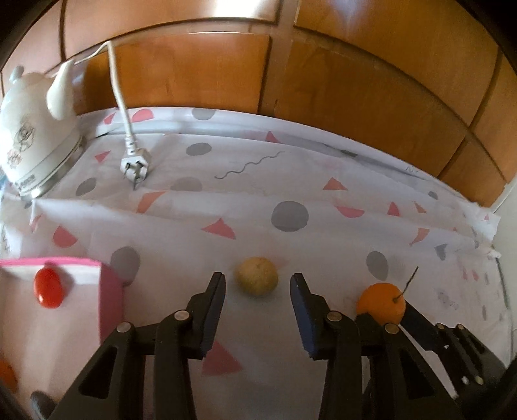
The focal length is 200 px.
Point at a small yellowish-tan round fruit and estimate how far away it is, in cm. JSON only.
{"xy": [256, 279], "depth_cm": 12.1}
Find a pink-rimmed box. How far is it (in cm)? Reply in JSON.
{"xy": [109, 290], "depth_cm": 9.1}
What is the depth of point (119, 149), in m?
0.201
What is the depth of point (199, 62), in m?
0.186
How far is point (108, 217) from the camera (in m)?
0.129
